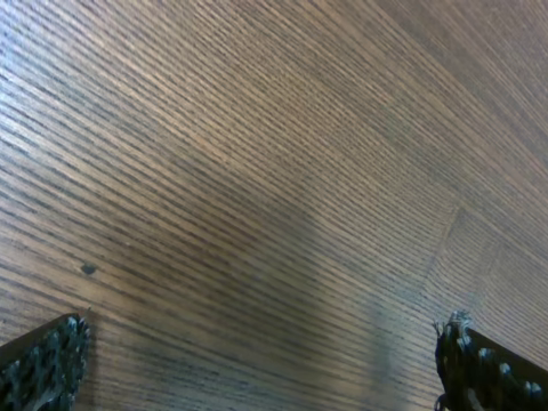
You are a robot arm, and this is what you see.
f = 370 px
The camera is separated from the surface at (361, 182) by 143 mm.
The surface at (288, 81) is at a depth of 126 mm.
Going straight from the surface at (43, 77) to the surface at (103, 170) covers 28 mm.
